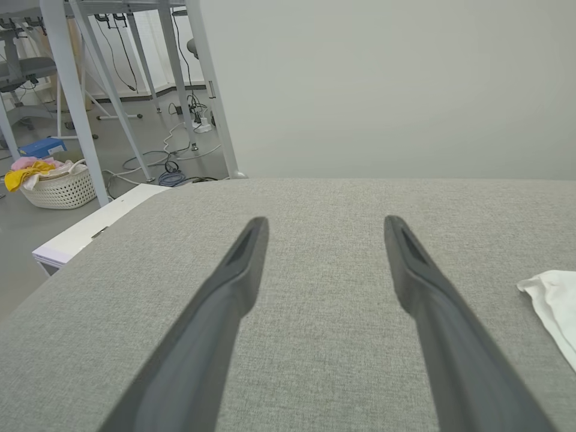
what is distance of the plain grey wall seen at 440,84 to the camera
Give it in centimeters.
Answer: ~50.1 cm
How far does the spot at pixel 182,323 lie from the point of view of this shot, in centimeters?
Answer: ~6.7 cm
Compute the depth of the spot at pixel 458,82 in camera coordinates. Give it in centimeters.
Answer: ~48.9 cm
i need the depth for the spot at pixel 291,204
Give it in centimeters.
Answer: ~35.5 cm
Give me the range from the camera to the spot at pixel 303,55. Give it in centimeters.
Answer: ~53.5 cm
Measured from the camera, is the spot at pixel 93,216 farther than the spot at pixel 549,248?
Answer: Yes
